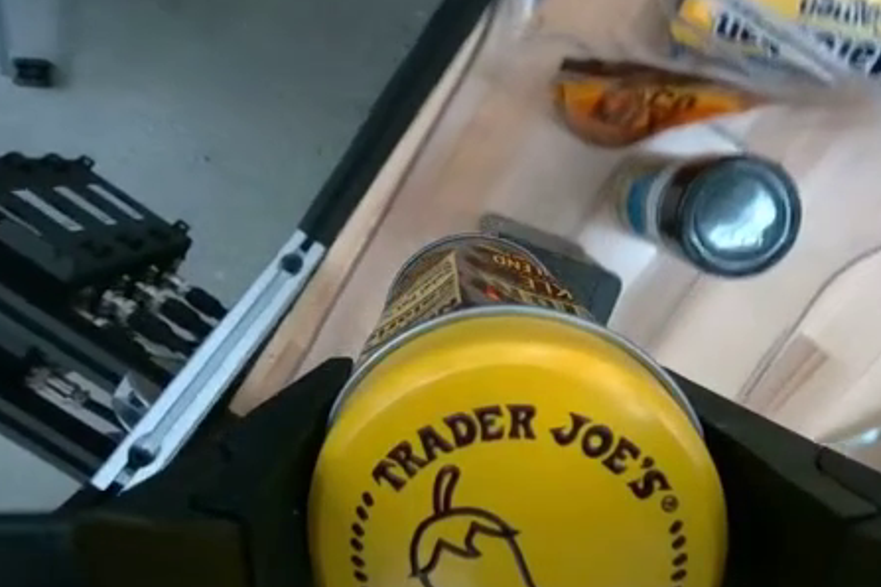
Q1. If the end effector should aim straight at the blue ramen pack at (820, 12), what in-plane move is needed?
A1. 15.1 cm right and 6.8 cm up, roughly.

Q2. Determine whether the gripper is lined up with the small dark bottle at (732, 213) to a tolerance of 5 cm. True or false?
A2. False

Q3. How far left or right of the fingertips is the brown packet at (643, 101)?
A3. Roughly 7.1 cm right.

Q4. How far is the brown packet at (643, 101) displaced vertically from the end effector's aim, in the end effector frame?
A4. Approximately 3.4 cm up.

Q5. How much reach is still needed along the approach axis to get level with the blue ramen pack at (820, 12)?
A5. The blue ramen pack at (820, 12) is 19.5 cm ahead.

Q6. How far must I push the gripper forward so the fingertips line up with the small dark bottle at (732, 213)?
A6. Still 12.2 cm.

